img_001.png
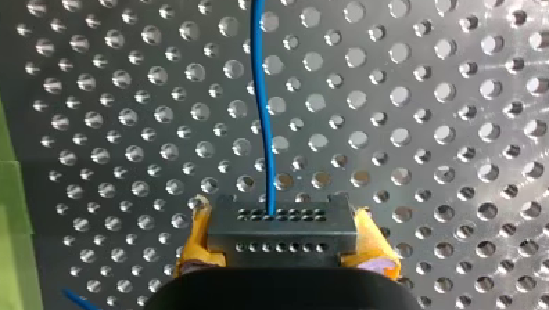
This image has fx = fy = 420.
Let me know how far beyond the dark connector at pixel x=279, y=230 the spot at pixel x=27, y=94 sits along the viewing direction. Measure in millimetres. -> 116 mm
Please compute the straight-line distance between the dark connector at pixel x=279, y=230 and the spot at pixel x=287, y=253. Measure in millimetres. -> 7 mm
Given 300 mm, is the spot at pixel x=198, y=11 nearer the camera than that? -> yes
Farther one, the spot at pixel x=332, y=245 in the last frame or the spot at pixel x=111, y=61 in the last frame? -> the spot at pixel x=111, y=61 in the last frame
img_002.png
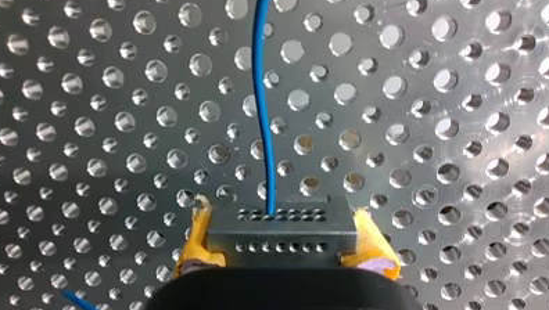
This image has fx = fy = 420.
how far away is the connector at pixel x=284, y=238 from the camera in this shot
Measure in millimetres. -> 114 mm
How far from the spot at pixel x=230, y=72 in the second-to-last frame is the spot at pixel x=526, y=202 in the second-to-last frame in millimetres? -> 158 mm
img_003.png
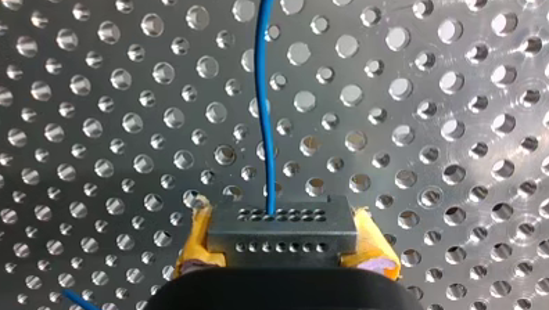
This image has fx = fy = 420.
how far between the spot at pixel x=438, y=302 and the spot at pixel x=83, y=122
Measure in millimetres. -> 191 mm
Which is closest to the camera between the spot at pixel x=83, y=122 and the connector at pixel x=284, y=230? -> the connector at pixel x=284, y=230
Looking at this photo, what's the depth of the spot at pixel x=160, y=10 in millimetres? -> 178 mm
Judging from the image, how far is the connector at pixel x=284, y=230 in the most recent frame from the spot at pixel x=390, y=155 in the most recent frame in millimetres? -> 91 mm
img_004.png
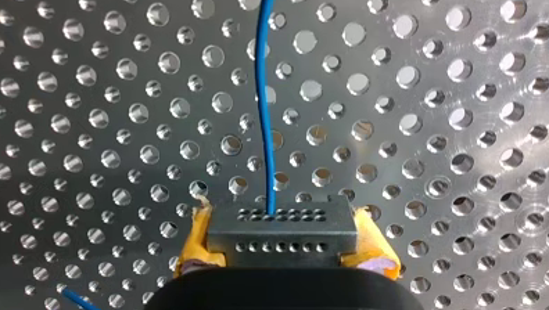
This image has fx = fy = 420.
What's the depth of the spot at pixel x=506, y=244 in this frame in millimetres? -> 192 mm
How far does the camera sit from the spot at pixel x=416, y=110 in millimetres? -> 178 mm
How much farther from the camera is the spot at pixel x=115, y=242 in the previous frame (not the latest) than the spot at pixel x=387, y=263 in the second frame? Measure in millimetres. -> 103 mm
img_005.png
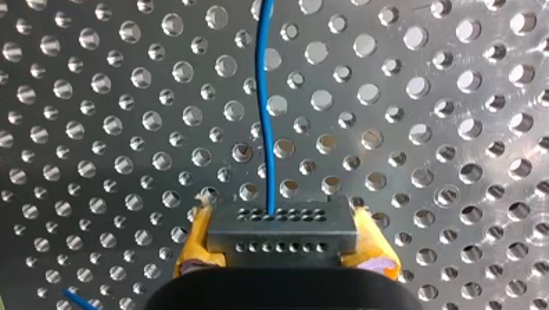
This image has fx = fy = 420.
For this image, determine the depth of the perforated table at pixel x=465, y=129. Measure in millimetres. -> 180 mm
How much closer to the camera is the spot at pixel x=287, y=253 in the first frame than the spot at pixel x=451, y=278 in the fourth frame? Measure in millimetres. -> 84 mm
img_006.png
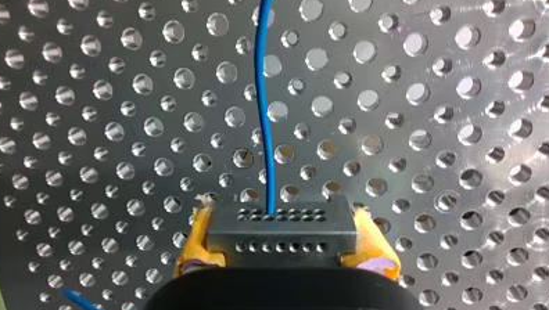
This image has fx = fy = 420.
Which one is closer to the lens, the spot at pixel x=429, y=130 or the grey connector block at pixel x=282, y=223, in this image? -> the grey connector block at pixel x=282, y=223
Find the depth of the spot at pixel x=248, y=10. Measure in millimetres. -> 178 mm
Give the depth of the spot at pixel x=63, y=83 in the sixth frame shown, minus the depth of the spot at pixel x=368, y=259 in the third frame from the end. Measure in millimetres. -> 92 mm
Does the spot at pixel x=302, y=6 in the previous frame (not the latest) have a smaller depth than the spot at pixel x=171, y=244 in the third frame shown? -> yes
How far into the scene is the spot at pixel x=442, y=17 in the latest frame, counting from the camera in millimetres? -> 168 mm
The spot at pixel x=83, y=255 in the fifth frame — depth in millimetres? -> 226 mm
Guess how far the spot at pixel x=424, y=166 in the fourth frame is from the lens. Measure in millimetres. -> 185 mm
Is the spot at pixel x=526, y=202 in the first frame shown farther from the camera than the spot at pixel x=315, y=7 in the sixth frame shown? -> yes
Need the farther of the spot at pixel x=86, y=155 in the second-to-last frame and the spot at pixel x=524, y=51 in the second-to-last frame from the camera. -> the spot at pixel x=86, y=155 in the second-to-last frame
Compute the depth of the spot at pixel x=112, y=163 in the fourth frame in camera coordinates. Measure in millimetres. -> 204 mm
